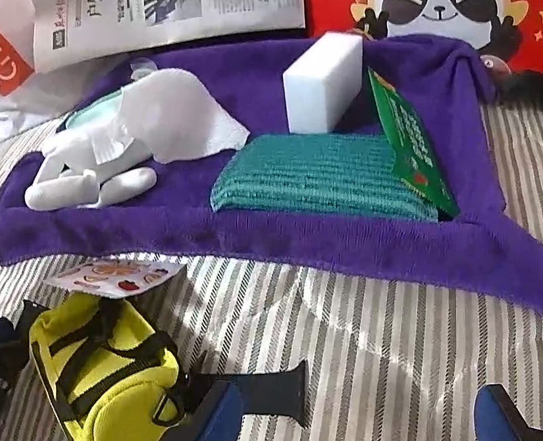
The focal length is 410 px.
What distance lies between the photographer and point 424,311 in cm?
18.8

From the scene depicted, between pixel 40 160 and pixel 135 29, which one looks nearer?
pixel 40 160

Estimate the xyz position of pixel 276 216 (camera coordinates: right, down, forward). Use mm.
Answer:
(3, -2, 199)

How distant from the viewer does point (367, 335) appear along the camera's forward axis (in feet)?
0.614

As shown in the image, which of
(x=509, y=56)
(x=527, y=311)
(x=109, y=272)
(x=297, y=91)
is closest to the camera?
(x=527, y=311)

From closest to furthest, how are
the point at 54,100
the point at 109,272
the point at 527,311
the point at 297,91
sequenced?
the point at 527,311
the point at 109,272
the point at 297,91
the point at 54,100

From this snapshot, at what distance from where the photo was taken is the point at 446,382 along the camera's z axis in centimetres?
16.2

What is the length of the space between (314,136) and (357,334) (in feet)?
0.427

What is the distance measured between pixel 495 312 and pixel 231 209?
0.145m

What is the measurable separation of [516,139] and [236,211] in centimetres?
21.8

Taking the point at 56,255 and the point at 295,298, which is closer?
the point at 295,298

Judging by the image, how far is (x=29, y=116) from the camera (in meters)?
0.419

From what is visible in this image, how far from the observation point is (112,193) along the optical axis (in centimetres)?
27.5

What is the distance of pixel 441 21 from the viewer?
0.288 m

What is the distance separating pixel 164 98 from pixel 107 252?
12.2cm

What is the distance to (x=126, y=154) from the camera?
0.287 metres

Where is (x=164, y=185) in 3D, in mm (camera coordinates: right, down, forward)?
(-76, -26, 282)

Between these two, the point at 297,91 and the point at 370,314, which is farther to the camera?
the point at 297,91

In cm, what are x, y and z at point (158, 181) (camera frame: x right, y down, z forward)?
(-8.2, -2.9, 28.6)

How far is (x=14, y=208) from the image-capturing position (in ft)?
0.858

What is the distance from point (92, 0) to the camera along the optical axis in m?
0.336

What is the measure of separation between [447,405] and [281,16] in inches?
12.97

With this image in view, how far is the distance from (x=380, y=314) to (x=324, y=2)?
0.269m
